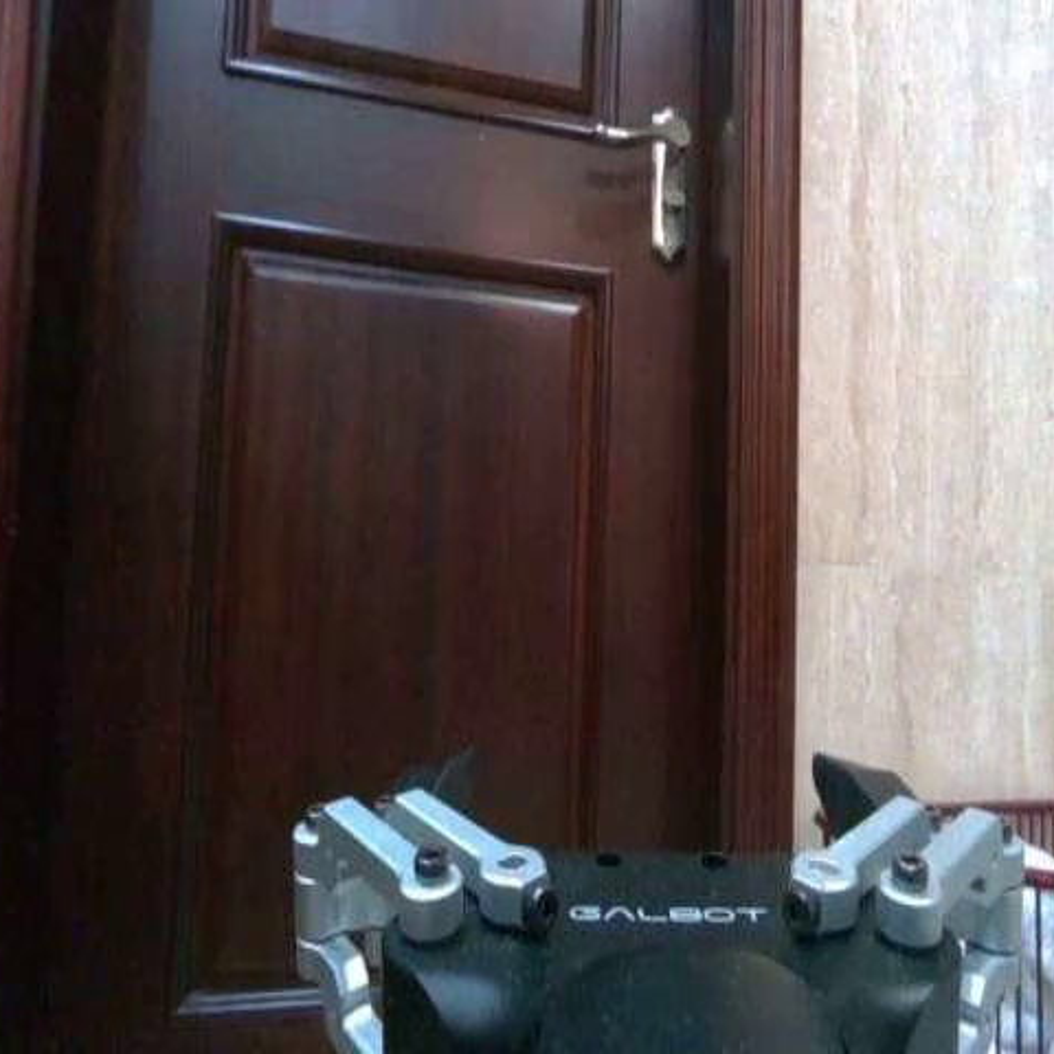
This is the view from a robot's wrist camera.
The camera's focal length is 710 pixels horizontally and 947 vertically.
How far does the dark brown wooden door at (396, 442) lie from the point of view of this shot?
81.1 centimetres
